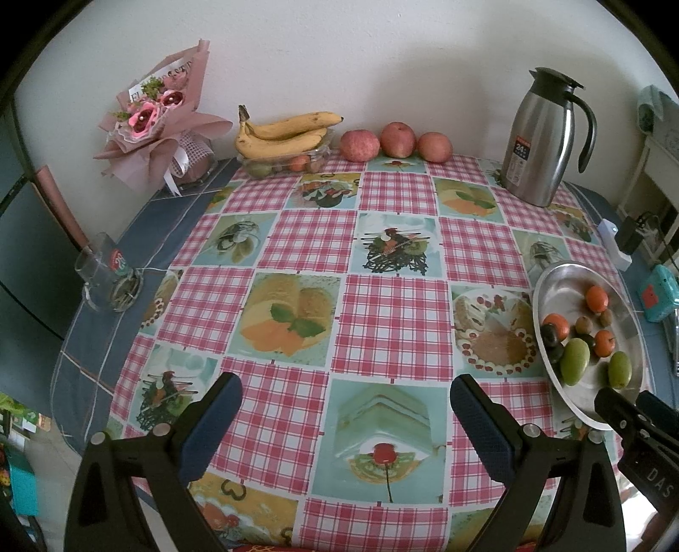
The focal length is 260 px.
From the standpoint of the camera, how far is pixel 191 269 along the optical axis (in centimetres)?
34.6

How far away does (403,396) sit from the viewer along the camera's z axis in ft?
0.753

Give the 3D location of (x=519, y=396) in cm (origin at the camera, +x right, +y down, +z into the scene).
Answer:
(18.2, 10.1, 21.2)

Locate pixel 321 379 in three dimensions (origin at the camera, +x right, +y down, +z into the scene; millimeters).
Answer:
(-22, 79, 245)

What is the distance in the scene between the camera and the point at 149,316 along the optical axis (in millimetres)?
305

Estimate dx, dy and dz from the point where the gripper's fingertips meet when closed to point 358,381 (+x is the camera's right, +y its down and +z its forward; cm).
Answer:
(1.4, 4.4, 11.1)

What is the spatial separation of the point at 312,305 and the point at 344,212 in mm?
167

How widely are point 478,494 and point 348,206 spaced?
407 mm

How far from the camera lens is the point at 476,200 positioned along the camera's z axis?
37.9 centimetres

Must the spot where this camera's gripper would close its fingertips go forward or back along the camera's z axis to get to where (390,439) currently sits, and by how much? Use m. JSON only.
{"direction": "forward", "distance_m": 0.075}

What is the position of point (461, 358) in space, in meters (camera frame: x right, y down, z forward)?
(0.121, 0.061, 0.243)

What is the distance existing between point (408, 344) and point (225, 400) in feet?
0.676

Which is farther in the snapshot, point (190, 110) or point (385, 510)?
point (190, 110)

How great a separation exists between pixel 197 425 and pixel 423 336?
0.236m

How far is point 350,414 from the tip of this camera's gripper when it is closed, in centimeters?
11.7

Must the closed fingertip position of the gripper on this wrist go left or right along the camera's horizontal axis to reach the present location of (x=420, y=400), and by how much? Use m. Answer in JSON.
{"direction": "right", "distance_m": 0.072}

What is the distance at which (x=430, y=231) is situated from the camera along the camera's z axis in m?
0.347

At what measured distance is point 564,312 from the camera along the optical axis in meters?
0.255

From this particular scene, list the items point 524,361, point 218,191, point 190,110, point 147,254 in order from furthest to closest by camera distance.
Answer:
1. point 218,191
2. point 147,254
3. point 190,110
4. point 524,361

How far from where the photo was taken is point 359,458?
197mm

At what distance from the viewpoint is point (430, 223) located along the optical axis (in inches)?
14.03

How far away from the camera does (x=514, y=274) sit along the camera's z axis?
0.967 ft

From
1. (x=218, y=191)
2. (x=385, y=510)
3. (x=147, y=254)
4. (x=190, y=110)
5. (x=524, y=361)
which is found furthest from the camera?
(x=218, y=191)

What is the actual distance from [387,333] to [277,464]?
0.171 metres

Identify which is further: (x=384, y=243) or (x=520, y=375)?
(x=384, y=243)

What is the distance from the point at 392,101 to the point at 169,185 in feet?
1.631

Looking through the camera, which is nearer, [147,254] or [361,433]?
[361,433]
